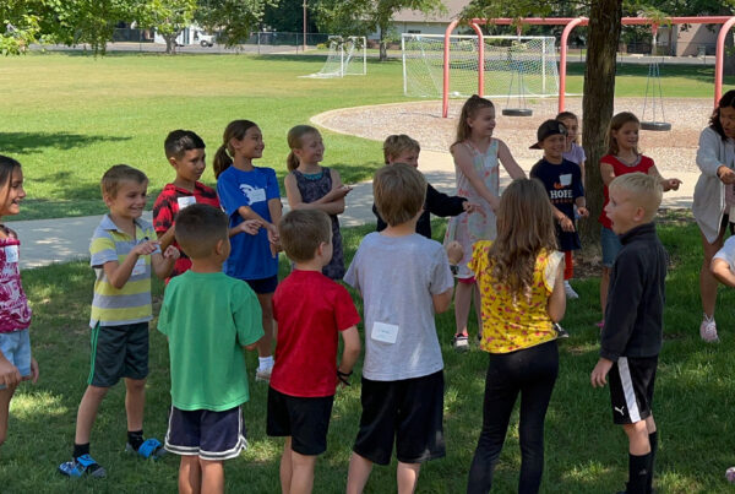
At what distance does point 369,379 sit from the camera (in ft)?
12.5

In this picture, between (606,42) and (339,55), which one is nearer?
(606,42)

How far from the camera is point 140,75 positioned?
4409cm

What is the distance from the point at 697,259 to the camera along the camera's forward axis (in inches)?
332

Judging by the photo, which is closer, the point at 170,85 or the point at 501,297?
the point at 501,297

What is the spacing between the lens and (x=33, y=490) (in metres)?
4.30

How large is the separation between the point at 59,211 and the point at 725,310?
8.13 m

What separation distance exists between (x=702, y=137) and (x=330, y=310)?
3611 mm

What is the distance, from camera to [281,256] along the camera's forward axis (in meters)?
9.29

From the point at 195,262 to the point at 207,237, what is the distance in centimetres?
13

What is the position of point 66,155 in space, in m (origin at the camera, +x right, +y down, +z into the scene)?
(-5.50, -1.68, 16.83)

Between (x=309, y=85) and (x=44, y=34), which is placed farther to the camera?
(x=309, y=85)

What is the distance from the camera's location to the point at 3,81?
3859 cm

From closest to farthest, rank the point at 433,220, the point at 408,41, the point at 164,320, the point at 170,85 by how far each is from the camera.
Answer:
the point at 164,320
the point at 433,220
the point at 408,41
the point at 170,85

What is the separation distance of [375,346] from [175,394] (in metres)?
0.83

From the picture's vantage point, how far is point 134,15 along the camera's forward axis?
16797 millimetres

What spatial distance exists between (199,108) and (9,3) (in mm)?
10943

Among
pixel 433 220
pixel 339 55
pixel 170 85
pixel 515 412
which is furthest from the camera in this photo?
pixel 339 55

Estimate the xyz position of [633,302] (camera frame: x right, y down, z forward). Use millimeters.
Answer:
(1090, 225, 3766)

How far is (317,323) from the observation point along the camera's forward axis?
3.65 m

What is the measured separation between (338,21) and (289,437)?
266 inches

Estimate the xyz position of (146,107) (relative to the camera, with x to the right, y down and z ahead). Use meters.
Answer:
(-6.45, -4.07, 26.86)

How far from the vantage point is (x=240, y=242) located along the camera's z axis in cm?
570
